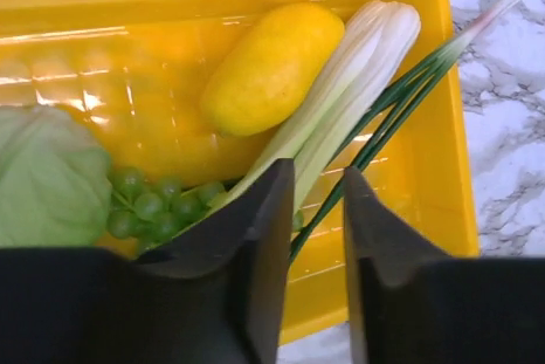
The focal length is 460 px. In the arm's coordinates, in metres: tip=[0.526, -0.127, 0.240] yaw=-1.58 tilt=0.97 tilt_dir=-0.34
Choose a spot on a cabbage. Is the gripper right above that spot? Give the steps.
Cabbage: at (21, 174)
Where the gripper would land: (202, 151)
Gap right in the picture ≈ -0.102 m
Gap up in the picture ≈ -0.005 m
Picture right, in the arm's axes = (cos(yaw), sin(yaw)) = (cos(-1.58), sin(-1.58)) = (-0.009, -1.000)
Picture up, in the arm's axes = (-sin(yaw), cos(yaw)) = (1.000, -0.009)
Move = gap right × picture right + gap up × picture up = -0.102 × (-0.009, -1.000) + (-0.005) × (1.000, -0.009) = (-0.004, 0.102) m
New position = tip + move = (0.526, -0.127) + (-0.004, 0.102) = (0.522, -0.025) m
Length of the move = √((-0.004)² + 0.102²) = 0.102 m
Lined up (within 0.02 m)? 0.102 ≥ 0.02, so no
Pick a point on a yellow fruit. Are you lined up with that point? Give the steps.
Yellow fruit: at (270, 68)
Where the gripper would land: (202, 151)
Gap right in the picture ≈ 0.034 m
Gap up in the picture ≈ 0.057 m
Picture right, in the arm's axes = (cos(yaw), sin(yaw)) = (cos(-1.58), sin(-1.58)) = (-0.009, -1.000)
Picture up, in the arm's axes = (-sin(yaw), cos(yaw)) = (1.000, -0.009)
Move = gap right × picture right + gap up × picture up = 0.034 × (-0.009, -1.000) + 0.057 × (1.000, -0.009) = (0.057, -0.035) m
New position = tip + move = (0.526, -0.127) + (0.057, -0.035) = (0.583, -0.162) m
Length of the move = √(0.057² + (-0.035)²) = 0.067 m
Lined up (within 0.02 m)? 0.067 ≥ 0.02, so no
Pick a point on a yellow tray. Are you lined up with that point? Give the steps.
Yellow tray: at (446, 138)
Where the gripper would land: (202, 151)
Gap right in the picture ≈ 0.184 m
Gap up in the picture ≈ 0.009 m
Picture right, in the arm's axes = (cos(yaw), sin(yaw)) = (cos(-1.58), sin(-1.58)) = (-0.009, -1.000)
Picture up, in the arm's axes = (-sin(yaw), cos(yaw)) = (1.000, -0.009)
Move = gap right × picture right + gap up × picture up = 0.184 × (-0.009, -1.000) + 0.009 × (1.000, -0.009) = (0.007, -0.184) m
New position = tip + move = (0.526, -0.127) + (0.007, -0.184) = (0.533, -0.311) m
Length of the move = √(0.007² + (-0.184)²) = 0.184 m
Lined up (within 0.02 m)? 0.184 ≥ 0.02, so no
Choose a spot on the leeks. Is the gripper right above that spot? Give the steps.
Leeks: at (348, 86)
Where the gripper would land: (202, 151)
Gap right in the picture ≈ 0.095 m
Gap up in the picture ≈ 0.048 m
Picture right, in the arm's axes = (cos(yaw), sin(yaw)) = (cos(-1.58), sin(-1.58)) = (-0.009, -1.000)
Picture up, in the arm's axes = (-sin(yaw), cos(yaw)) = (1.000, -0.009)
Move = gap right × picture right + gap up × picture up = 0.095 × (-0.009, -1.000) + 0.048 × (1.000, -0.009) = (0.047, -0.095) m
New position = tip + move = (0.526, -0.127) + (0.047, -0.095) = (0.573, -0.222) m
Length of the move = √(0.047² + (-0.095)²) = 0.106 m
Lined up (within 0.02 m)? 0.106 ≥ 0.02, so no
